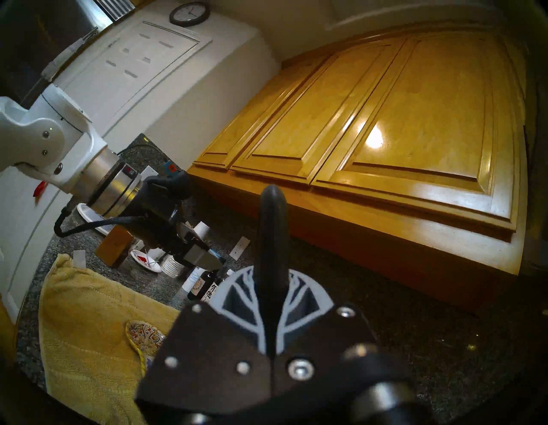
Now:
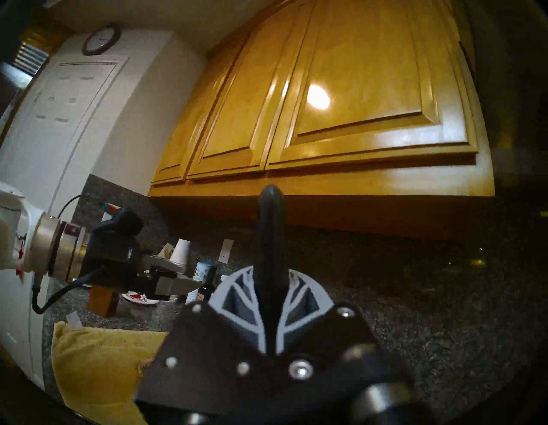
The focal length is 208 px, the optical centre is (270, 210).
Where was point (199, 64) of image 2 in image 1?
[273, 69]
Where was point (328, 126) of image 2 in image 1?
[385, 163]
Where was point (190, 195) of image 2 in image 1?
[228, 184]
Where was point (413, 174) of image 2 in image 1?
[453, 233]
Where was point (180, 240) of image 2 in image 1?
[201, 223]
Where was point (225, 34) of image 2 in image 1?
[306, 49]
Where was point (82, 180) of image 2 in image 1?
[131, 137]
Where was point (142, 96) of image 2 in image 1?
[213, 81]
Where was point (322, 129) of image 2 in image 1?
[379, 164]
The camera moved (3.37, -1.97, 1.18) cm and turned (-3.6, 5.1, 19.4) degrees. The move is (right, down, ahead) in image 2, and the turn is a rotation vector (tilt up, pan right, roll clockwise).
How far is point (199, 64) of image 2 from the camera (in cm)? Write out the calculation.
Same point in image 1: (273, 69)
Lens distortion: too large to triangulate
Depth by eye ≈ 129.8 cm
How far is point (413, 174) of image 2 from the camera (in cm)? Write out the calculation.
Same point in image 1: (453, 233)
Lens distortion: too large to triangulate
Depth by eye ≈ 29.7 cm
